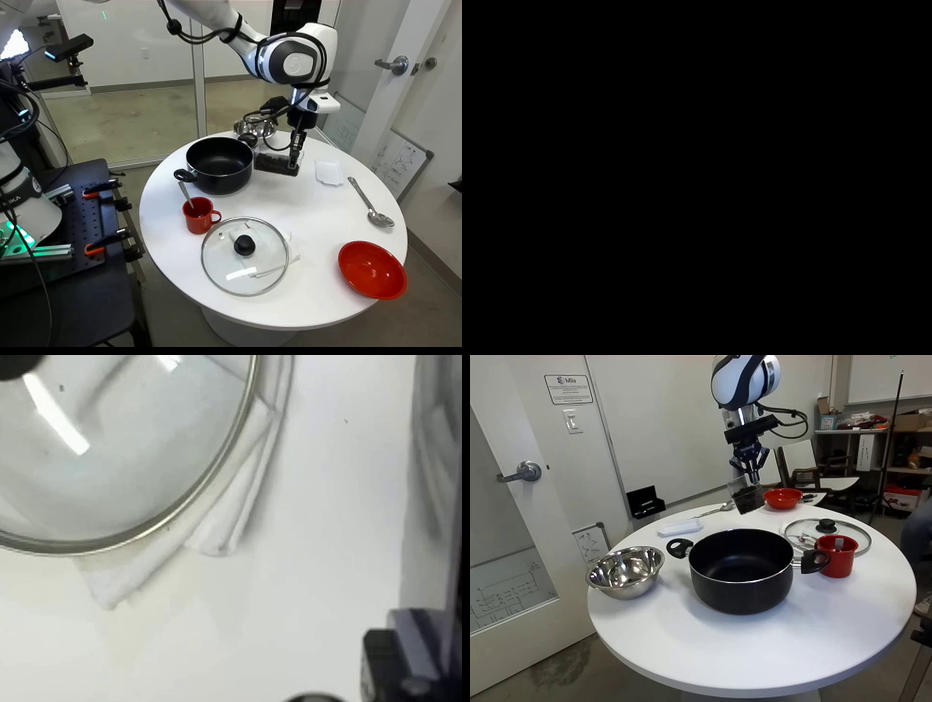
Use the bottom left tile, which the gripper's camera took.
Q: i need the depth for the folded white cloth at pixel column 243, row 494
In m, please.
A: 0.358 m
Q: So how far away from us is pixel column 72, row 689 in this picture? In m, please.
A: 0.448 m
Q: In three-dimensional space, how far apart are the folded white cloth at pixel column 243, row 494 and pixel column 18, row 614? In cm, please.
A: 17.5 cm
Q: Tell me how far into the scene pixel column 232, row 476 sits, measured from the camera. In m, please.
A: 0.358 m
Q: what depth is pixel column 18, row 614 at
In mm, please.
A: 441 mm
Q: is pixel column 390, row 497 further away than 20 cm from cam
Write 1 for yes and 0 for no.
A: 1
